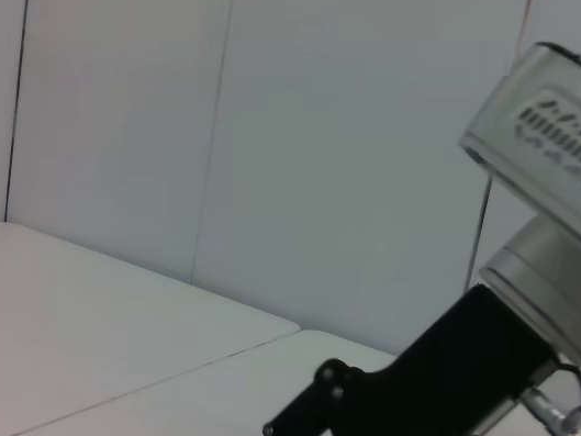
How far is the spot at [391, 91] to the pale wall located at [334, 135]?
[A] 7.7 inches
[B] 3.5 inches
B
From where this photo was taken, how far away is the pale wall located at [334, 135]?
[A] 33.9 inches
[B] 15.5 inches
A
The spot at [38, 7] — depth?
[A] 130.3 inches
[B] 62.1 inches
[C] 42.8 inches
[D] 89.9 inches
C
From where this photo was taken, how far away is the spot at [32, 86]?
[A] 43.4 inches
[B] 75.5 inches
A
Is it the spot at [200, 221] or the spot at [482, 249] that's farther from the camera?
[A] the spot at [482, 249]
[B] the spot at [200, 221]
B
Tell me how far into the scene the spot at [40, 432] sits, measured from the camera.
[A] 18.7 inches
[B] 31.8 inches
A
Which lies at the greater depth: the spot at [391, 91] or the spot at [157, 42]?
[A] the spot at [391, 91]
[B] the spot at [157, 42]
B
